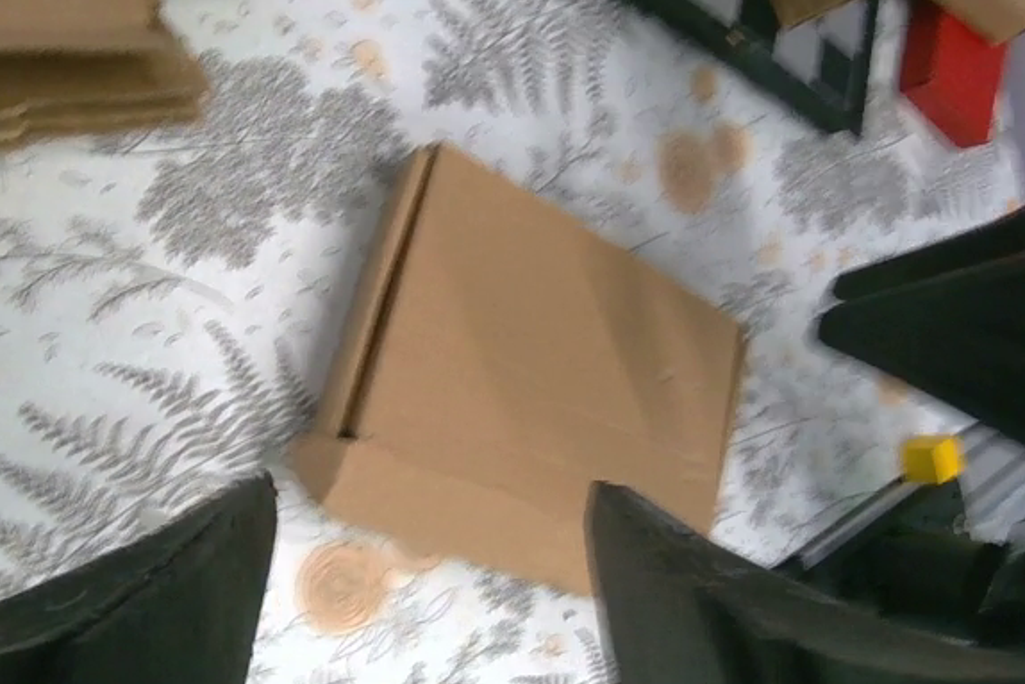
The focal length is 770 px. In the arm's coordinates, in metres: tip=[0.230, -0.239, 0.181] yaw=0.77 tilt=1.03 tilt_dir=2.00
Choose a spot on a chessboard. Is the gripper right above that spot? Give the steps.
Chessboard: pixel (806, 61)
Going straight down, the gripper lands at: (215, 475)
Offset right in the picture ≈ 0.329 m
Offset up in the picture ≈ 0.241 m
Picture right, in the arm's axes = (cos(yaw), sin(yaw)) = (cos(0.77), sin(0.77)) = (0.718, 0.696)
Picture up, in the arm's axes = (-sin(yaw), cos(yaw)) = (-0.696, 0.718)
Move = offset right × picture right + offset up × picture up = 0.329 × (0.718, 0.696) + 0.241 × (-0.696, 0.718) = (0.068, 0.402) m
New position = tip + move = (0.230, -0.239) + (0.068, 0.402) = (0.298, 0.163) m
Distance to move = √(0.068² + 0.402²) = 0.408 m
Lined up (within 0.02 m)? 0.408 ≥ 0.02, so no
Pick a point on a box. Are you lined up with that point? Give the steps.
Box: pixel (538, 368)
Going straight down, the gripper lands at: (215, 475)
Offset right in the picture ≈ 0.126 m
Offset up in the picture ≈ 0.045 m
Picture right, in the arm's axes = (cos(yaw), sin(yaw)) = (cos(0.77), sin(0.77)) = (0.718, 0.696)
Picture up, in the arm's axes = (-sin(yaw), cos(yaw)) = (-0.696, 0.718)
Move = offset right × picture right + offset up × picture up = 0.126 × (0.718, 0.696) + 0.045 × (-0.696, 0.718) = (0.059, 0.120) m
New position = tip + move = (0.230, -0.239) + (0.059, 0.120) = (0.289, -0.119) m
Distance to move = √(0.059² + 0.120²) = 0.134 m
Lined up (within 0.02 m)? 0.134 ≥ 0.02, so no
